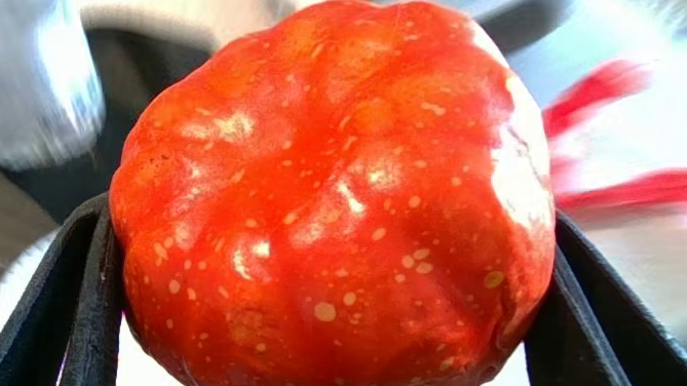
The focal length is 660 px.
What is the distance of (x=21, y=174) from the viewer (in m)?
0.31

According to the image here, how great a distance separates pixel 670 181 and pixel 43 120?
0.29 metres

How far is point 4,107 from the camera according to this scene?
0.28 m

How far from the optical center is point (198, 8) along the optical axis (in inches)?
15.56

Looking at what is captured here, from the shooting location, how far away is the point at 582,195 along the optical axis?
1.062 feet

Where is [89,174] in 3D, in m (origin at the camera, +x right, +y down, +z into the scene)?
(-0.126, -0.010, 0.318)

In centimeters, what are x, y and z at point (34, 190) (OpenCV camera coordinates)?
(-15.0, -0.2, 30.7)

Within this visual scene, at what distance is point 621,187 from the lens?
0.33 m

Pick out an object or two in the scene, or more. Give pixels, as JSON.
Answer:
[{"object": "speckled red fruit", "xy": [328, 223]}]

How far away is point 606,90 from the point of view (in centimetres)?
34.4

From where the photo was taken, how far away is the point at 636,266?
313 millimetres

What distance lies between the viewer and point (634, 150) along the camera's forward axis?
0.34m
